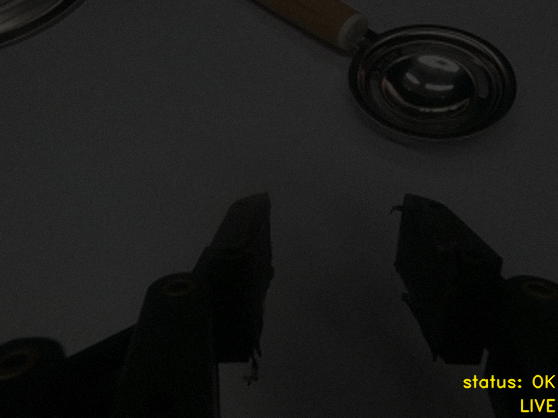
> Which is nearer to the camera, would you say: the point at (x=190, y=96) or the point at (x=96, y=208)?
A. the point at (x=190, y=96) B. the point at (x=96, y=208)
B. the point at (x=96, y=208)
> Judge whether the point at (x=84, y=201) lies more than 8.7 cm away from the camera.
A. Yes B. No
A. Yes
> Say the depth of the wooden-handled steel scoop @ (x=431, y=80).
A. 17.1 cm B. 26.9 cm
A. 17.1 cm
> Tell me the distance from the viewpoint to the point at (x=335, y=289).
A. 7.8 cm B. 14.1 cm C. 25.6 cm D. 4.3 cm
B. 14.1 cm
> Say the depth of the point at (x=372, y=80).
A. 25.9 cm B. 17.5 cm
B. 17.5 cm
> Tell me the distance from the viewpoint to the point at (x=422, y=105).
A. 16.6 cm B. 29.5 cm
A. 16.6 cm
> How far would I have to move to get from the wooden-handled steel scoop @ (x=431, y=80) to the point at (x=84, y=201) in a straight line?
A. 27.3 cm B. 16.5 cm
B. 16.5 cm
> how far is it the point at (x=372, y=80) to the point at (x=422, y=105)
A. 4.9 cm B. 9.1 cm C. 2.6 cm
C. 2.6 cm
